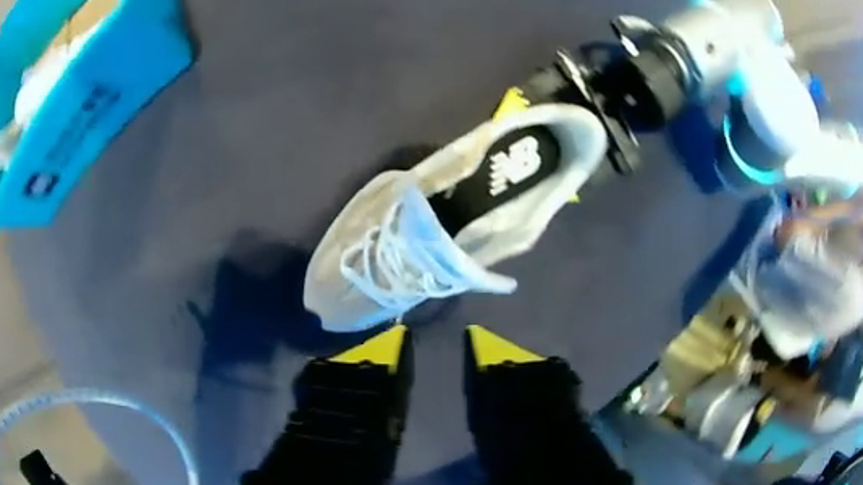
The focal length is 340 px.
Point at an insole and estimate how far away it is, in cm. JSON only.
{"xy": [522, 157], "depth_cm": 30.3}
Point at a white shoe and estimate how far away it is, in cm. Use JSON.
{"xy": [420, 236], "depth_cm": 22.9}
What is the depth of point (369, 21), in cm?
32.1
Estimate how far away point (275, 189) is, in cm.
31.0
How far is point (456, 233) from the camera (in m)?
0.30
